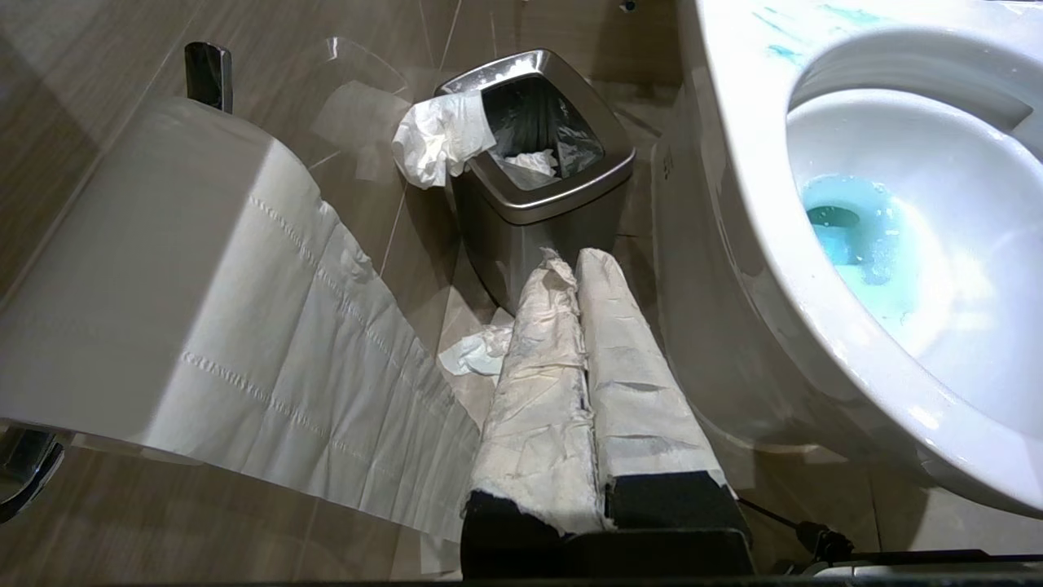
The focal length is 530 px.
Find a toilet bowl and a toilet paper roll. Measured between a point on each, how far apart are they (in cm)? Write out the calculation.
Toilet bowl: pixel (849, 168), depth ≈ 58.4 cm
Toilet paper roll: pixel (208, 337), depth ≈ 16.0 cm
Difference in the image plane ≈ 48.3 cm
Depth difference = 58.4 - 16.0 = 42.4 cm
Straight-line distance = √(difference in the image plane² + depth difference²) = √(48.3² + 42.4²) = 64.3 cm
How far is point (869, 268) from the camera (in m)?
0.575
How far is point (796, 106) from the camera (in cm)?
51.2
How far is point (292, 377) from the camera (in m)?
0.202
